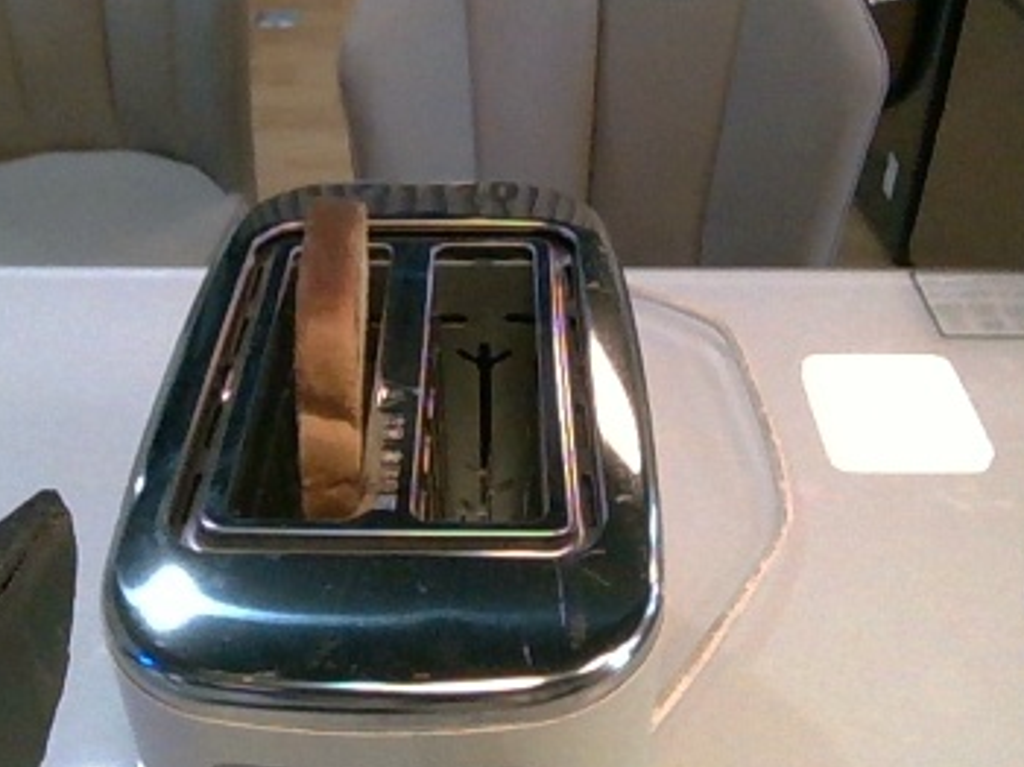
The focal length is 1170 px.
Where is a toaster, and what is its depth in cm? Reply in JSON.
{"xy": [387, 704], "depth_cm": 27.0}
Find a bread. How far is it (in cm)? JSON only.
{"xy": [329, 294], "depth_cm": 34.2}
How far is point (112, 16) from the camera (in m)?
1.404
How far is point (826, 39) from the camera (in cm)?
104.2
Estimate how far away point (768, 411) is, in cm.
64.0
